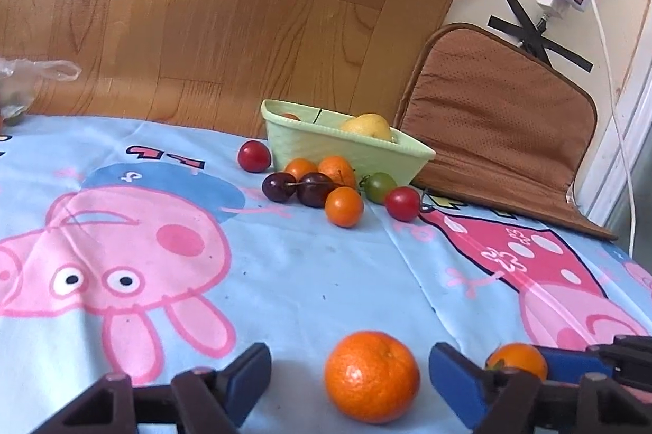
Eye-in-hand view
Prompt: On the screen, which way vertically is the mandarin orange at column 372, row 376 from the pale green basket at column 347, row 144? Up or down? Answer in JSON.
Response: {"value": "down"}

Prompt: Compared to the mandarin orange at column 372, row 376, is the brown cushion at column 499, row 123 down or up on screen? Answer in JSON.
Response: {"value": "up"}

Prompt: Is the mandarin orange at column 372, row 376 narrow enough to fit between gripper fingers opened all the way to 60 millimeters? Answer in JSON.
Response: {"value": true}

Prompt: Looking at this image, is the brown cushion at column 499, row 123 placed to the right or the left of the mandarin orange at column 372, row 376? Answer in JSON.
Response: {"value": "right"}

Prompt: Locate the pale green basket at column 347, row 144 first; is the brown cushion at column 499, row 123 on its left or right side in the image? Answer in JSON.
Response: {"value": "right"}

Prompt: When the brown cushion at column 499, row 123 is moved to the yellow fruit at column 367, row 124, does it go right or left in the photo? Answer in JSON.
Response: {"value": "left"}

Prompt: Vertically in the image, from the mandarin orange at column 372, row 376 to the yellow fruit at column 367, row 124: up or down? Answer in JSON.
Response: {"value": "up"}

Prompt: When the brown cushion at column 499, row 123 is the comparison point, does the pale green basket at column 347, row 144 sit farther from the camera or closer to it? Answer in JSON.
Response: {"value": "closer"}

